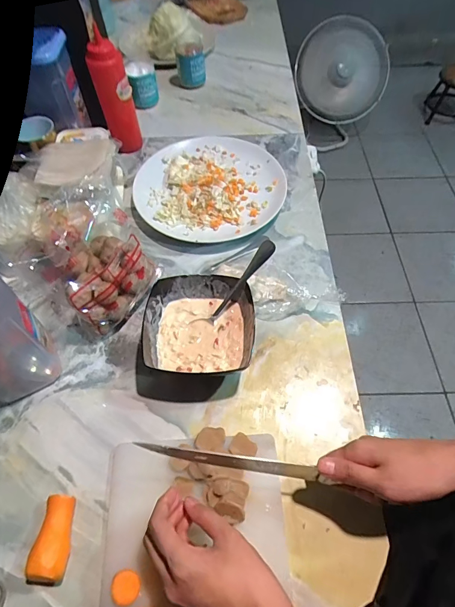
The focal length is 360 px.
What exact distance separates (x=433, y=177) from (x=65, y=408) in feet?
7.474

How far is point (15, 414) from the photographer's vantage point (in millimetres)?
459

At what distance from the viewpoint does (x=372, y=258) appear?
1729mm

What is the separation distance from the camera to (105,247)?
19.00 inches

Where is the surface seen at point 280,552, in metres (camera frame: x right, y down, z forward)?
(0.056, 0.263, 0.378)

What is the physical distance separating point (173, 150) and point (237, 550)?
645mm

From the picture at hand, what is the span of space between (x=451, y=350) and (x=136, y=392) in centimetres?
143.0

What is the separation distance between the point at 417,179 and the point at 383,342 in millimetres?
1122

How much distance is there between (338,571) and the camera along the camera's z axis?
370 millimetres

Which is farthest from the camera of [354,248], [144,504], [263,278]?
[354,248]

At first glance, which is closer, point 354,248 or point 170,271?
point 170,271

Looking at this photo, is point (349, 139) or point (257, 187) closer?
point (257, 187)

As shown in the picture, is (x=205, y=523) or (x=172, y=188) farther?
(x=172, y=188)

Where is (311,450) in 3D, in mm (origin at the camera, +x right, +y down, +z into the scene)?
(102, 178, 433)

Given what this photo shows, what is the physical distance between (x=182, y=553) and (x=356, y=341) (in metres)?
1.300

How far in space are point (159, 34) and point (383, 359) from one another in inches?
51.45

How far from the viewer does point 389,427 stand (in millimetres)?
1300

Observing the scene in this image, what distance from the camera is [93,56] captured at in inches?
22.90

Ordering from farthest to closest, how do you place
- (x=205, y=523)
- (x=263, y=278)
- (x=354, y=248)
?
1. (x=354, y=248)
2. (x=263, y=278)
3. (x=205, y=523)

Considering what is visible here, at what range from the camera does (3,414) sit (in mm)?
459

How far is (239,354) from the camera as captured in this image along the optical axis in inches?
18.32

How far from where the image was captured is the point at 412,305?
1.577 meters

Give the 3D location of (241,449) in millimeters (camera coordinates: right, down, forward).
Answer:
(17, 172, 421)
